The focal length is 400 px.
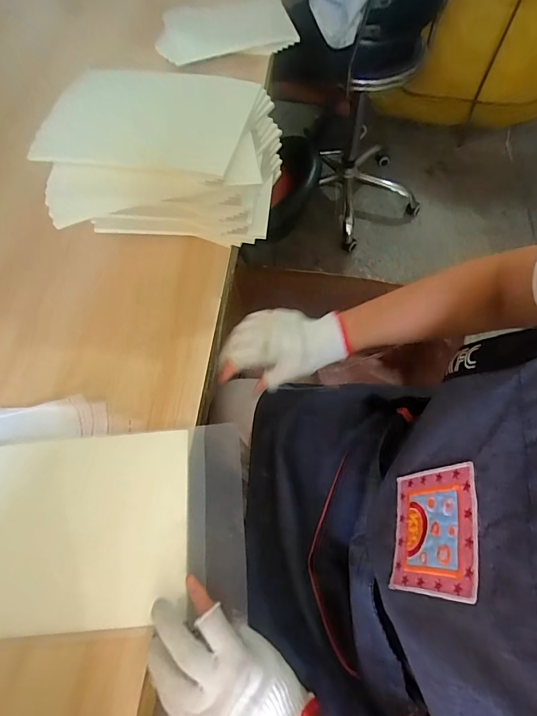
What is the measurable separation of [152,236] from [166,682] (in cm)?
51.6

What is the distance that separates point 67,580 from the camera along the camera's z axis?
39.4 cm

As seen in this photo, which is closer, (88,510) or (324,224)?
(88,510)

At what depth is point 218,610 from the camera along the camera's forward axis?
365 mm

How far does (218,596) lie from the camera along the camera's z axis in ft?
1.278

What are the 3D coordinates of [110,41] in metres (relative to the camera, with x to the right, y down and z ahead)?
(-0.442, -0.885, 1.105)

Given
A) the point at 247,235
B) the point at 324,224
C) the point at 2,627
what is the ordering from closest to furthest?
the point at 2,627 → the point at 247,235 → the point at 324,224

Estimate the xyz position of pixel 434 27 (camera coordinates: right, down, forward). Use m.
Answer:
(0.472, -0.940, 1.124)

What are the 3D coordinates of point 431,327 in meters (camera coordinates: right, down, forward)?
(0.186, -0.034, 0.452)

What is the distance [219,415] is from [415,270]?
1.257 metres

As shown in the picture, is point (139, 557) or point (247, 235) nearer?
point (139, 557)

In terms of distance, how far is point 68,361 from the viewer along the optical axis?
49.9cm

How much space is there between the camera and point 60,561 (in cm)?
40.3

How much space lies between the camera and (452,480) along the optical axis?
0.877ft

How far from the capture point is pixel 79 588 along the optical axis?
1.280ft

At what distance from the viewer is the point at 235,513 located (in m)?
0.431

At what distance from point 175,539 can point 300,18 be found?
47.66 inches

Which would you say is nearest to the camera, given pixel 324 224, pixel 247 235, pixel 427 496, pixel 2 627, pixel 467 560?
pixel 467 560

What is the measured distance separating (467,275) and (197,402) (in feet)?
1.102

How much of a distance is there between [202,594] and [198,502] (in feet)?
0.285

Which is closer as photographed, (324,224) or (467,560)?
(467,560)

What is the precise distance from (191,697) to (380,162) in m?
1.920

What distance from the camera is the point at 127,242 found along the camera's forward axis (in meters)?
0.559
